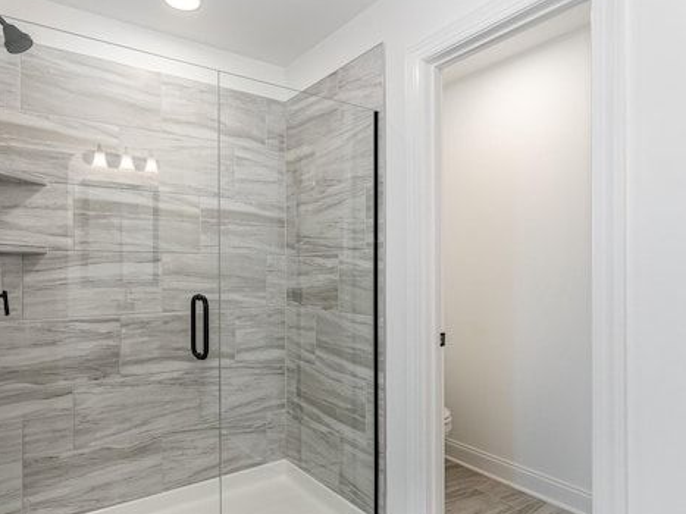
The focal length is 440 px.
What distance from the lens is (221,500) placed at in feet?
6.66

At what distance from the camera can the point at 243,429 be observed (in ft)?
7.37

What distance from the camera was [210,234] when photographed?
208cm

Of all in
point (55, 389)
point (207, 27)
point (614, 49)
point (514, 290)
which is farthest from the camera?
point (514, 290)

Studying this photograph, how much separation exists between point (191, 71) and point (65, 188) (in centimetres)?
83

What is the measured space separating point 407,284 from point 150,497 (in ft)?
5.23

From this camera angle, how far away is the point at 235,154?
2165 mm

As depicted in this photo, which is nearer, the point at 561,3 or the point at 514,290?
the point at 561,3

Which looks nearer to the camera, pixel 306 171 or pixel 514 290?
pixel 306 171

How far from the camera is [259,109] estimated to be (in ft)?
7.38

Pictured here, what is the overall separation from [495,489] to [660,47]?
2.30 meters

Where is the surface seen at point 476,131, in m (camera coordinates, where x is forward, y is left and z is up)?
(2.91, -0.84, 0.80)

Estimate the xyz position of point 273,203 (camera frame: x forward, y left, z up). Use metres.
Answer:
(2.25, 0.37, 0.28)

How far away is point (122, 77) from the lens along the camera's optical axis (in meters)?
1.92

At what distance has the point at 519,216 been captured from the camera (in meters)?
2.68

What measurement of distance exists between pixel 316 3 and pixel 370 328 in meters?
1.57

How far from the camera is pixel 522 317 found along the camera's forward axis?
8.67ft

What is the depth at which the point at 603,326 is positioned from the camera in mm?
1342

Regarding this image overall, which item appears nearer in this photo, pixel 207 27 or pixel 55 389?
pixel 55 389

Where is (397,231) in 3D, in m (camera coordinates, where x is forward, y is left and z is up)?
(1.99, -0.23, 0.11)

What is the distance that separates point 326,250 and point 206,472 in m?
1.30

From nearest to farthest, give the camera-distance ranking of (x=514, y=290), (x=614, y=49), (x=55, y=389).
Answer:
(x=614, y=49) → (x=55, y=389) → (x=514, y=290)

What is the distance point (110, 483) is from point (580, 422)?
2364 mm
